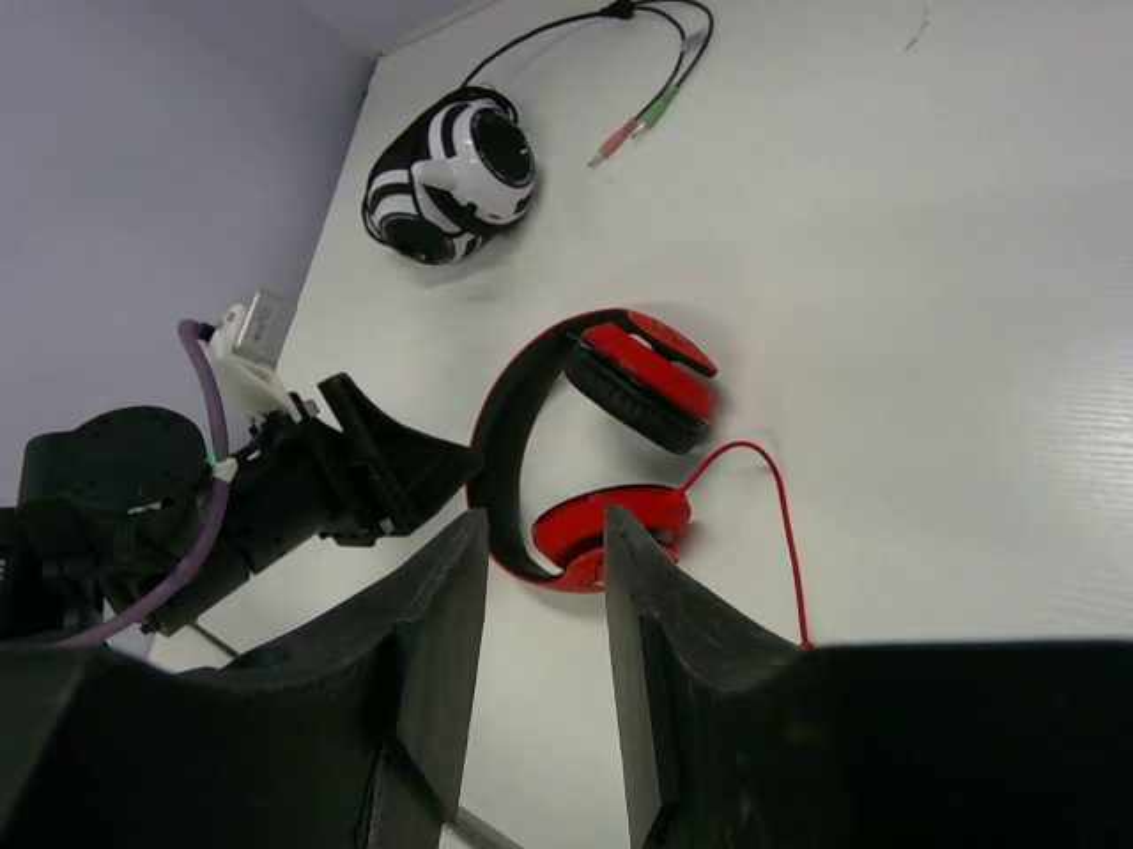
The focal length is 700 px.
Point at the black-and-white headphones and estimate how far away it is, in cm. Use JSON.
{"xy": [450, 184], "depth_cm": 51.4}
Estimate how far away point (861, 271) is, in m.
0.374
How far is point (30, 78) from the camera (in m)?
0.664
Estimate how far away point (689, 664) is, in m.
0.065
